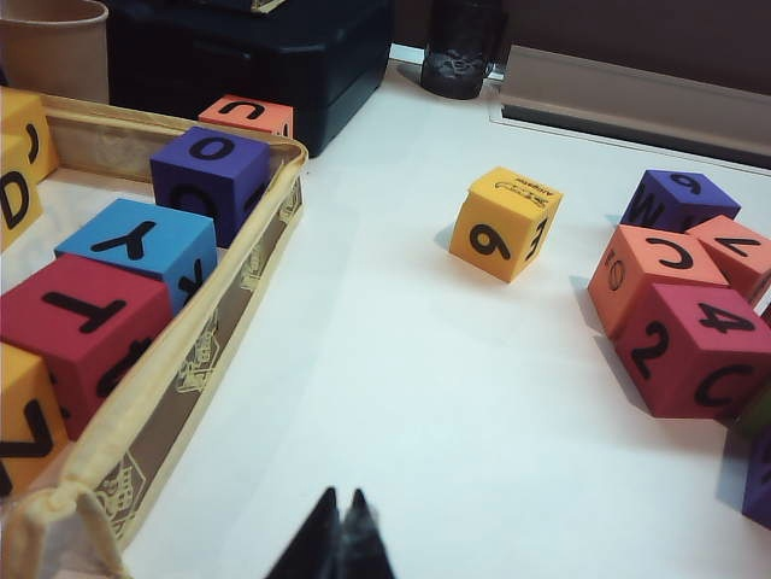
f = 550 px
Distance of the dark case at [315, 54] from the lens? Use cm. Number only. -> 40
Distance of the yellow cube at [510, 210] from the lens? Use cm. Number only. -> 34
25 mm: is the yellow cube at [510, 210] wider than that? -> yes
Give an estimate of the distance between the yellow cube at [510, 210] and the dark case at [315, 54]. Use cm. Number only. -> 19
